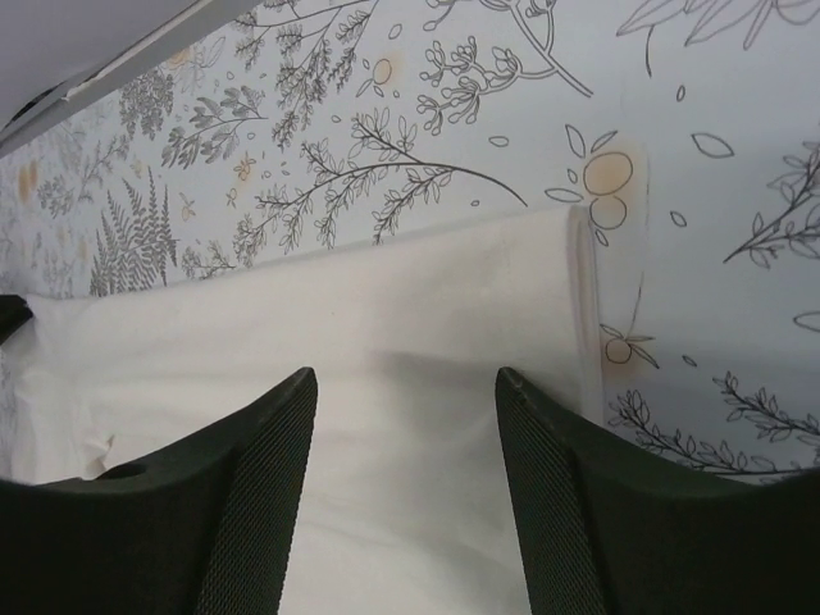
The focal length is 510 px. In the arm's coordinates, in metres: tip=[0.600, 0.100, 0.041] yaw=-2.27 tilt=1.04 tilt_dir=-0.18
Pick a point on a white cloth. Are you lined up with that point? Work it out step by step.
White cloth: pixel (405, 326)
Going straight down, the gripper lands at: (449, 370)
Offset right in the picture ≈ -0.018 m
Offset up in the picture ≈ 0.014 m
Picture right, in the arm's axes = (cos(yaw), sin(yaw)) = (cos(-2.27), sin(-2.27)) = (-0.644, -0.765)
Picture up, in the arm's axes = (-sin(yaw), cos(yaw)) = (0.765, -0.644)
Move = offset right · picture right + offset up · picture up = -0.018 · (-0.644, -0.765) + 0.014 · (0.765, -0.644) = (0.022, 0.005) m
Target = tip + move = (0.600, 0.100) + (0.022, 0.005) = (0.622, 0.105) m
Distance to move = √(0.022² + 0.005²) = 0.023 m
Lined up (within 0.02 m)? 0.023 ≥ 0.02, so no
